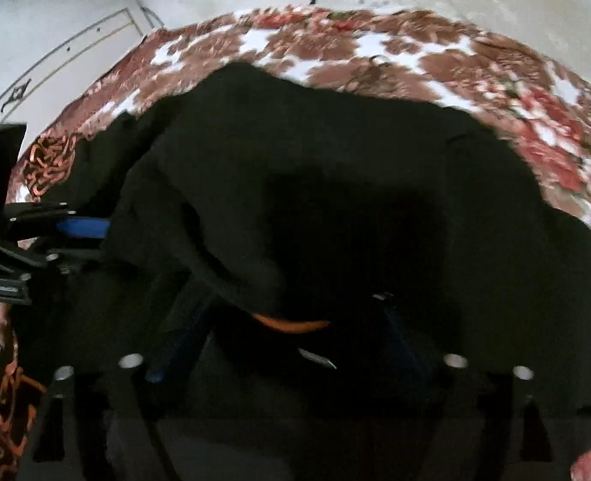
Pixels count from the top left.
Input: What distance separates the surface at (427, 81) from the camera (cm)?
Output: Along the camera's viewing axis, the surface at (427, 81) is 33.4cm out.
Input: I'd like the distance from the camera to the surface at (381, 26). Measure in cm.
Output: The camera sees the surface at (381, 26) at a depth of 42.7cm.
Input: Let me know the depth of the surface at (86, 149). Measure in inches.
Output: The estimated depth of the surface at (86, 149) from the camera is 12.1in.
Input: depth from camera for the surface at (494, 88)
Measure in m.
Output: From the viewpoint of this photo, the surface at (494, 88) is 0.310m away.
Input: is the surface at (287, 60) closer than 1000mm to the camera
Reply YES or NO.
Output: YES
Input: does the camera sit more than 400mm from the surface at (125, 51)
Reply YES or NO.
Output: YES
